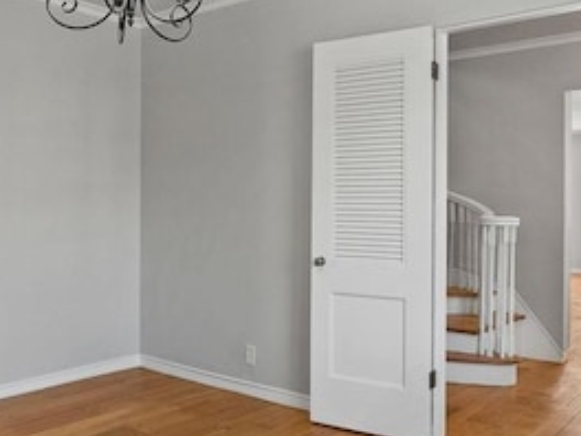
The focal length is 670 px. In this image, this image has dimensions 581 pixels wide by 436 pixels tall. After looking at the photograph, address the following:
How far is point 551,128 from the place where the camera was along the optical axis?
5.90 m

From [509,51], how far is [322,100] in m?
2.90

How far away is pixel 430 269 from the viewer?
11.8 ft

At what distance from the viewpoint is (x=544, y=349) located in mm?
5766

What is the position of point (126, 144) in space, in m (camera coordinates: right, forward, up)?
(-1.27, 5.08, 0.57)

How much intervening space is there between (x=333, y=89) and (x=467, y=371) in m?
2.43

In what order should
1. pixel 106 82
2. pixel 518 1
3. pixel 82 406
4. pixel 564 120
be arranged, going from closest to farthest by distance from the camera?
pixel 518 1 → pixel 82 406 → pixel 106 82 → pixel 564 120

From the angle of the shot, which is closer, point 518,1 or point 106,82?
point 518,1

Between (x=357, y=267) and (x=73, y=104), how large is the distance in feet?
7.82

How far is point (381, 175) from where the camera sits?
3.72 m

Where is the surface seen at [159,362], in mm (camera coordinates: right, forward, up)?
(-1015, 5077, -1106)

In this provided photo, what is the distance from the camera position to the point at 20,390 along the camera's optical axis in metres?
4.39

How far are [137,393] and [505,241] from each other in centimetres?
292

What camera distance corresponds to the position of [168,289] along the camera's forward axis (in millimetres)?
5019

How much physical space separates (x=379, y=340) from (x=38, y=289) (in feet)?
7.76

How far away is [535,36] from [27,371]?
482cm

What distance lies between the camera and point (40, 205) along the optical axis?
4.52 meters

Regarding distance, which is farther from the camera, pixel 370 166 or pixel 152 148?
pixel 152 148

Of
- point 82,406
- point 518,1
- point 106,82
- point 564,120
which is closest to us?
point 518,1

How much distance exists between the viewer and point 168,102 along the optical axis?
4.96 meters

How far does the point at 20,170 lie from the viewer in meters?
4.40

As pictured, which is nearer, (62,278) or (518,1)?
(518,1)

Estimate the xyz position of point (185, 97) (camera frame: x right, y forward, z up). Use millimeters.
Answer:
(-774, 4847, 879)
